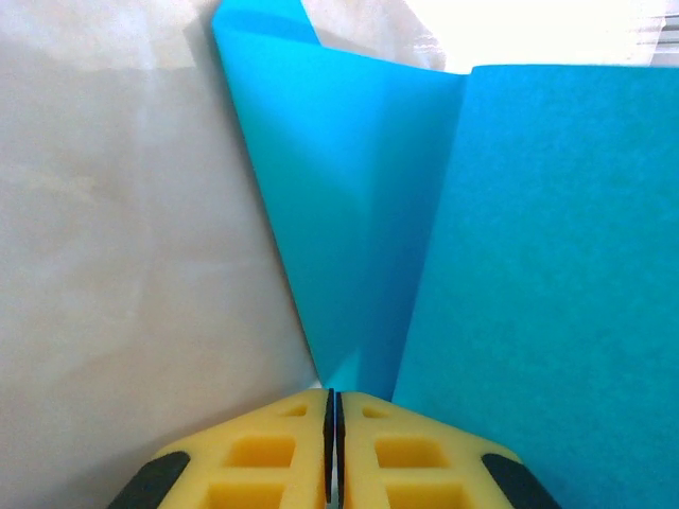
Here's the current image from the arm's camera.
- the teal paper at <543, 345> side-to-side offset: Right by 3 centimetres
